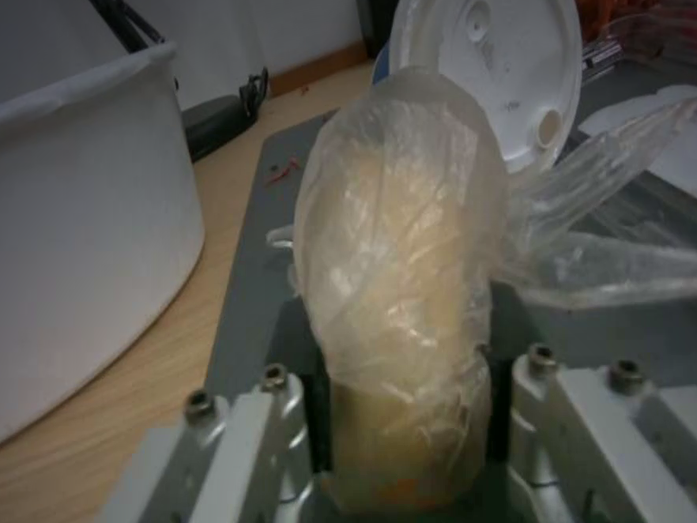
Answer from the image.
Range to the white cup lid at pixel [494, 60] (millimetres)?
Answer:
153
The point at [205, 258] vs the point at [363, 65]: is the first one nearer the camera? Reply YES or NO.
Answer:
YES
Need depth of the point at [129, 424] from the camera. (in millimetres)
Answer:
157
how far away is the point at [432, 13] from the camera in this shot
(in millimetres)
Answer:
150
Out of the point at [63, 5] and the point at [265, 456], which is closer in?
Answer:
point at [265, 456]
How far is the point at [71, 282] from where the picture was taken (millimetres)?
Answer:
164
